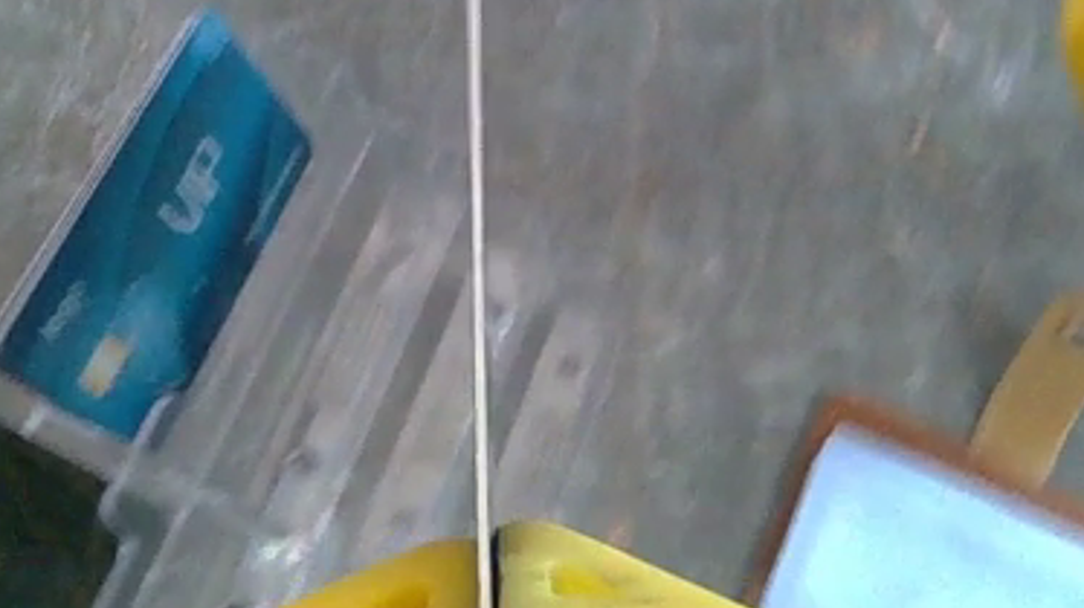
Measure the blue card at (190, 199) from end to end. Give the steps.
Real size ≈ 8.6 cm
Opposite edges: (59, 407), (265, 82)
Size in pixels = √((265 - 59)² + (407 - 82)²) = 385 px
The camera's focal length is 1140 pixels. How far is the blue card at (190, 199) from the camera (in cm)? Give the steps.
Depth = focal length · real size / size in pixels = 1140 · 8.6 / 385 = 25.5 cm
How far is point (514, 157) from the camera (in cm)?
36.6
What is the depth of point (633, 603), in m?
0.077
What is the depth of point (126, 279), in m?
0.237
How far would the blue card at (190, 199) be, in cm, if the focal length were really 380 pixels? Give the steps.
Depth = focal length · real size / size in pixels = 380 · 8.6 / 385 = 8.5 cm
